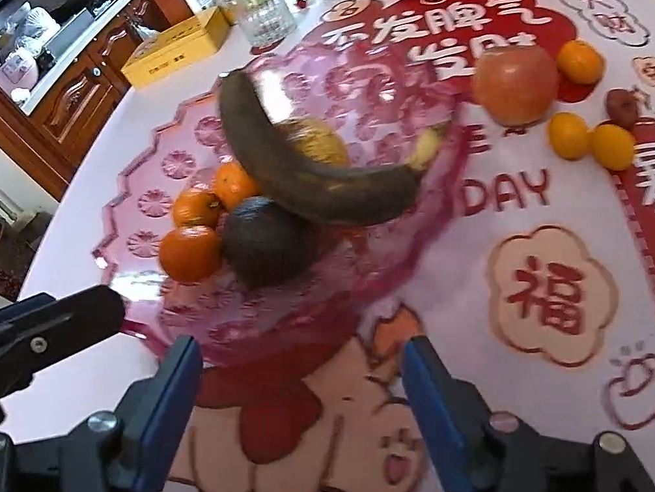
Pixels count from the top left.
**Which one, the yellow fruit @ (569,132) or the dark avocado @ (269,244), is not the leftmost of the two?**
the yellow fruit

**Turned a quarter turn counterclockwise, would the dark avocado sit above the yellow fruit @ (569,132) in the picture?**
no

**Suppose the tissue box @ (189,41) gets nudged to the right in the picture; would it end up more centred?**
yes

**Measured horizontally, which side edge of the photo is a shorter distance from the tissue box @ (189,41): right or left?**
left

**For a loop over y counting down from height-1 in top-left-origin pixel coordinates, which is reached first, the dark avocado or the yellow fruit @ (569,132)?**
the dark avocado

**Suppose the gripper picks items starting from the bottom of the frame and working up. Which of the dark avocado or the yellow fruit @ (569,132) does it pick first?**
the dark avocado

